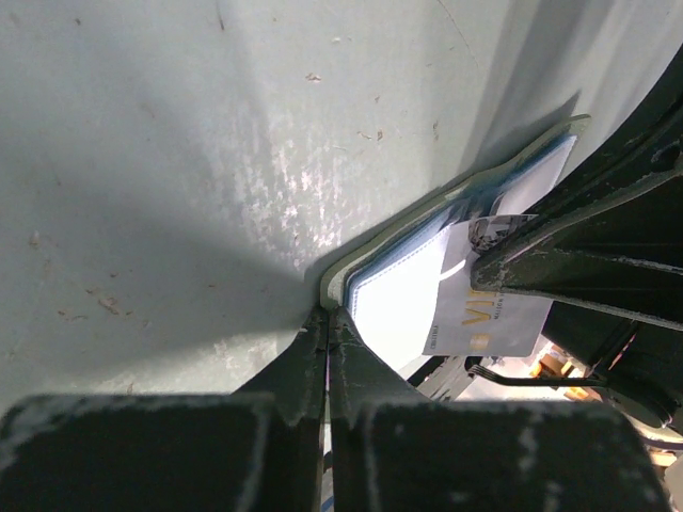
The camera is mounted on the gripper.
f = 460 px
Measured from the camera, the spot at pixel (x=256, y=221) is 10.4 centimeters away.
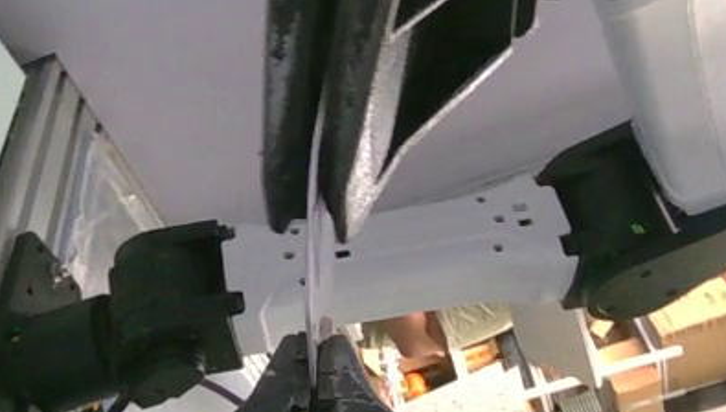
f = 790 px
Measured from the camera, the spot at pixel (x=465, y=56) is 17.5 centimeters away.
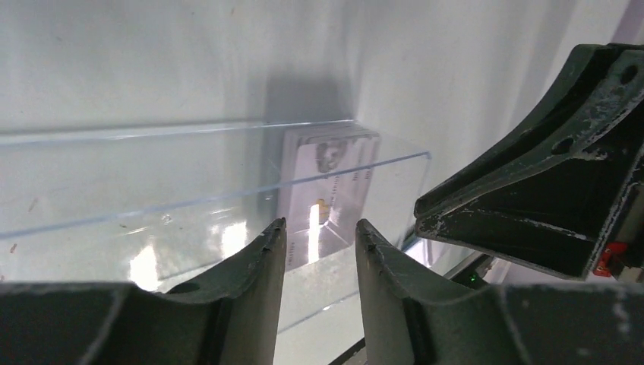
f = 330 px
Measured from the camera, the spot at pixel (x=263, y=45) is 16.5 centimeters away.
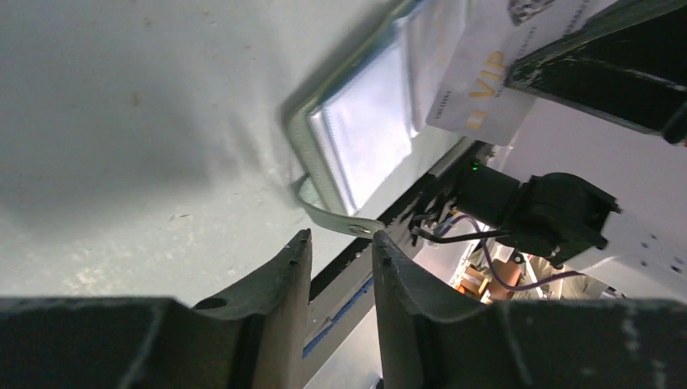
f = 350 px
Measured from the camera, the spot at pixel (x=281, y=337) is 6.9 centimeters away.
